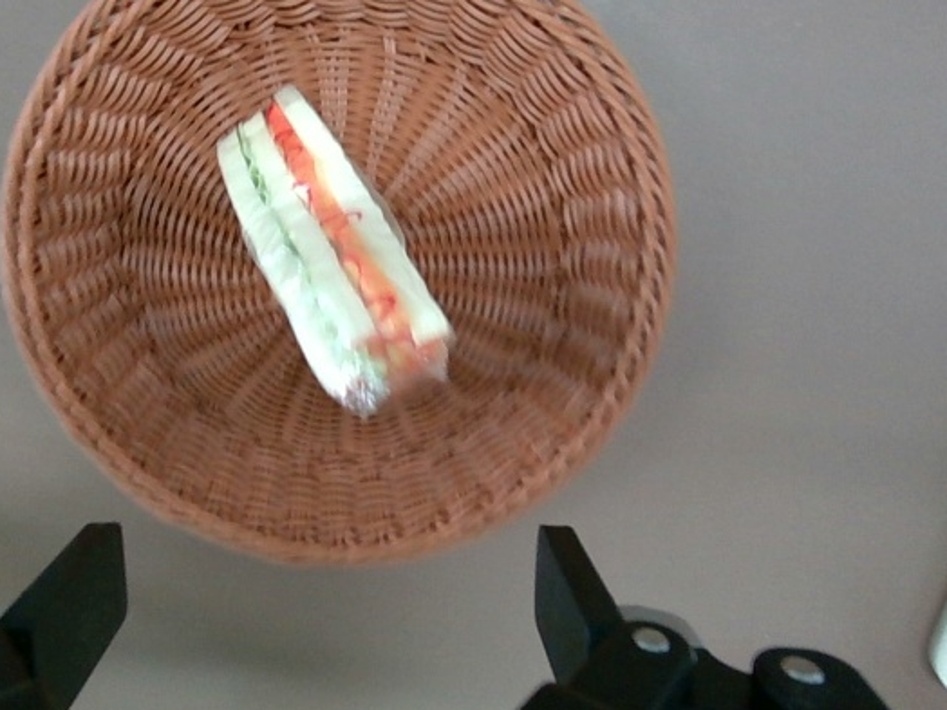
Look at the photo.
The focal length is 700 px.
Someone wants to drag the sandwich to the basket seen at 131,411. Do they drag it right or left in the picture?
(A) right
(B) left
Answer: B
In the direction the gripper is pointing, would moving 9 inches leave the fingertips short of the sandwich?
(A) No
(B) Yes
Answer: A
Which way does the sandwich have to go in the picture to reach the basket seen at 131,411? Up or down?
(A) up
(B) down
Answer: B
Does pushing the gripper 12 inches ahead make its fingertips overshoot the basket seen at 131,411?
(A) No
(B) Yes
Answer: B
